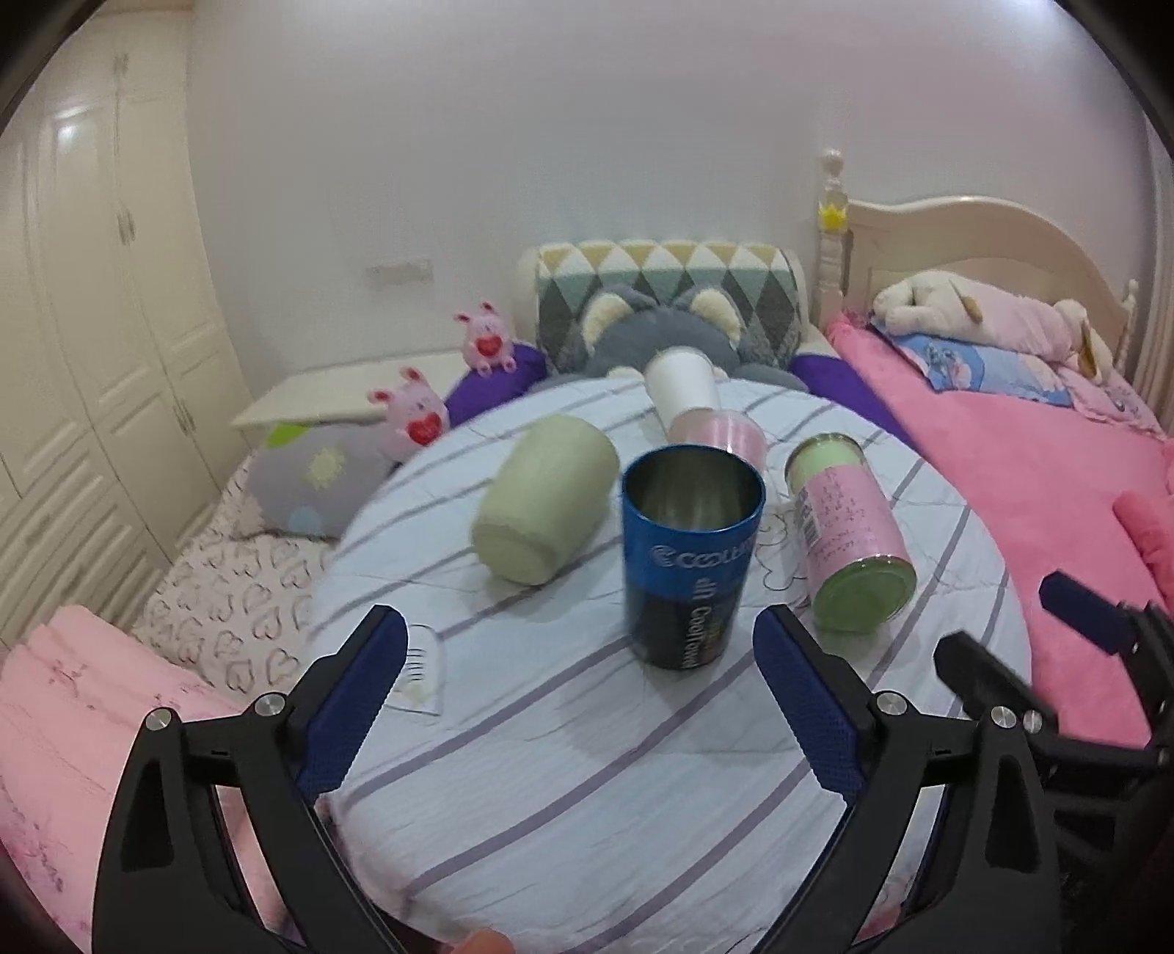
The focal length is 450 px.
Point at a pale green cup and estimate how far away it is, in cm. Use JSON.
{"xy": [544, 505], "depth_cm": 27.4}
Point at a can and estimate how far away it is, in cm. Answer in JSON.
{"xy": [690, 501], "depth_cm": 22.4}
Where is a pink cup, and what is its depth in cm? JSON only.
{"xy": [731, 432], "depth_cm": 31.6}
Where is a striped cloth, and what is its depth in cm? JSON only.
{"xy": [585, 800], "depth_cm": 17.6}
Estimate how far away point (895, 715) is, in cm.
6.0
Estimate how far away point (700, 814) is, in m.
0.163
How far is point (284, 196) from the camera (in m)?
1.074
